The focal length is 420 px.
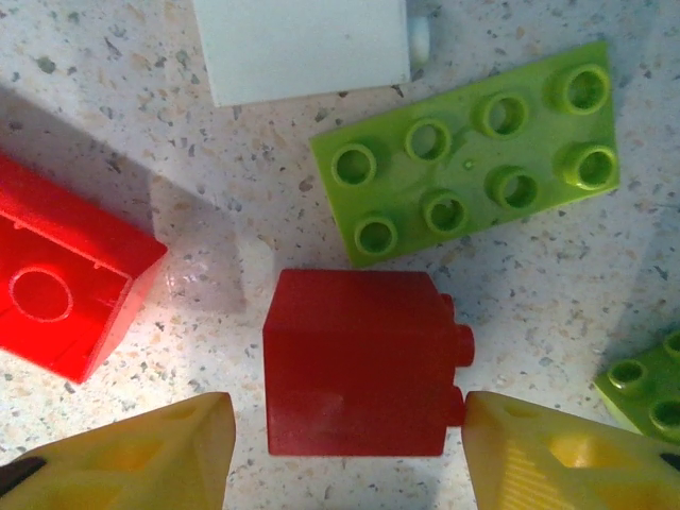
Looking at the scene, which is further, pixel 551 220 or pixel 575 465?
pixel 551 220

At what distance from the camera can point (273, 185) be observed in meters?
0.101

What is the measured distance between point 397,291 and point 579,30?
70 mm

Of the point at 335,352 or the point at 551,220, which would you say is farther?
the point at 551,220

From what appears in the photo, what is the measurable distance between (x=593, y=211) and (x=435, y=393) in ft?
0.205

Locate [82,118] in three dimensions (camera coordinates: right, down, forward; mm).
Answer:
(-60, -32, 95)

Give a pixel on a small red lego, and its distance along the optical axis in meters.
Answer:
(361, 361), 0.082 meters

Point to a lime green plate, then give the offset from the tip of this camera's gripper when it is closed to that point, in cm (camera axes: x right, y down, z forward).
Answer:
[468,171], offset (2.6, -5.4, -0.3)

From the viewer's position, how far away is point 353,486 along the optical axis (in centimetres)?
13.5

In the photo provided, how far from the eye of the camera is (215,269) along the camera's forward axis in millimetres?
108

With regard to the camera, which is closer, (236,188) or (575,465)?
(575,465)

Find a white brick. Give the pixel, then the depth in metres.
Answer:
[303,48], 0.077 metres

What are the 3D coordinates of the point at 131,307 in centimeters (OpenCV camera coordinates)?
(-5.0, 1.1, 9.7)

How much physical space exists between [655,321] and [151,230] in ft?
0.454

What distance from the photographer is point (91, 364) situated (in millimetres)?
90

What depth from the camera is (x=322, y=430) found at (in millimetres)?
87

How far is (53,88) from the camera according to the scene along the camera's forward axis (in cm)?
9.2

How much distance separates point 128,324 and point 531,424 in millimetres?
95

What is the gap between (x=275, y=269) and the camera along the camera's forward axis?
108 mm

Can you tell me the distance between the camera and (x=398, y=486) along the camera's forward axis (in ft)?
0.442
